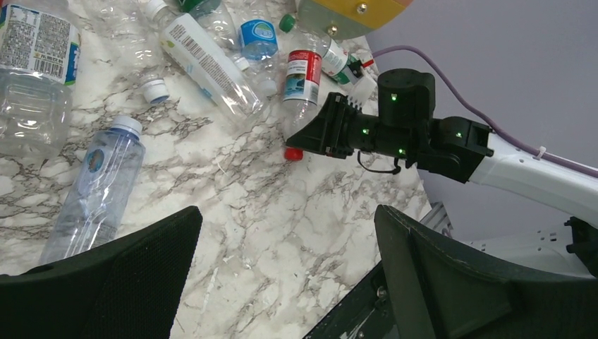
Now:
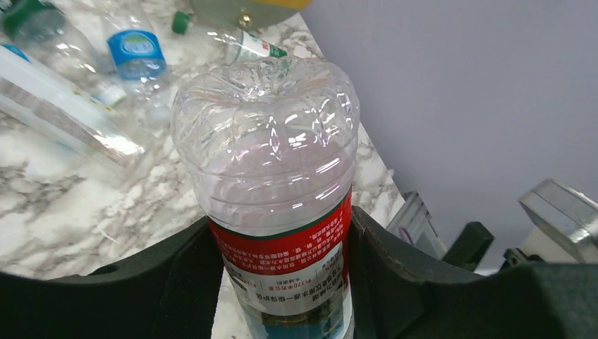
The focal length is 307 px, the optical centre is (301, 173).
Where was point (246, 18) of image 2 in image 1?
[334, 28]
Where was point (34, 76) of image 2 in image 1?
[205, 38]
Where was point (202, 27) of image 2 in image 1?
[301, 29]
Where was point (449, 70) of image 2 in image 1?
[487, 97]
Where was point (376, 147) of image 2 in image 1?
hidden
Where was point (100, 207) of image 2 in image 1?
[219, 146]
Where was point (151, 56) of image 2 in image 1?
[271, 40]
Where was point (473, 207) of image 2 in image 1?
[493, 221]
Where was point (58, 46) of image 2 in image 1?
[215, 21]
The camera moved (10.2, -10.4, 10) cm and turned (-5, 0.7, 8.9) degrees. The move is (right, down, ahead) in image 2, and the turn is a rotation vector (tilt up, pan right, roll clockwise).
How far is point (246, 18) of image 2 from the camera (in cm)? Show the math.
In image 1: (334, 28)
Lens distortion: small
Corrected for the turn = (334, 28) rotated by (5, -0.7, -8.9) degrees = (306, -9)
Parallax in x = 306 - 246 = 60 px
Pixels from centre = 306 - 301 = 5 px
Depth = (focal length * move right - pixels from centre * move ahead) / parallax = (307 * 10.2 - 5 * 10) / 60 = (3131.4 - 50) / 60 = 3081.4 / 60 = 51.4 cm
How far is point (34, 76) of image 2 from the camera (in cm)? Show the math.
In image 1: (205, 38)
Lens distortion: small
Corrected for the turn = (205, 38) rotated by (5, -0.7, -8.9) degrees = (174, 22)
Parallax in x = 174 - 34 = 140 px
Pixels from centre = 174 - 301 = -127 px
Depth = (focal length * move right - pixels from centre * move ahead) / parallax = (307 * 10.2 - (-127) * 10) / 140 = (3131.4 - (-1270)) / 140 = 4401.4 / 140 = 31.4 cm
